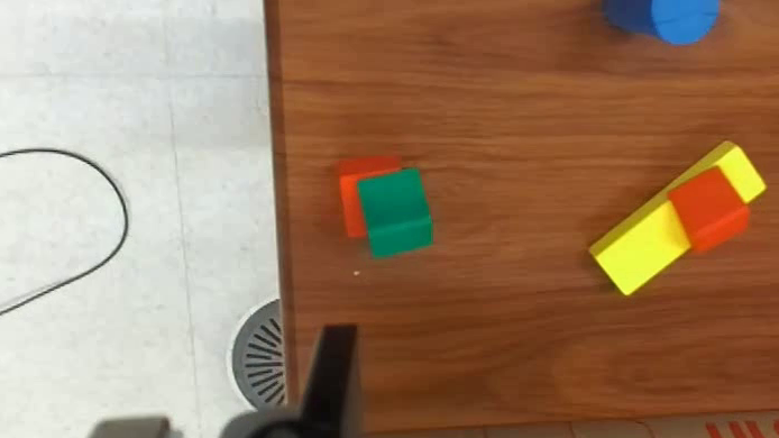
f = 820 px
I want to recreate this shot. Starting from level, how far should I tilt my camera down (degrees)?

roughly 71°

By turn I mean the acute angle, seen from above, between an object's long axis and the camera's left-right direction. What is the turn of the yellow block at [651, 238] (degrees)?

roughly 41°

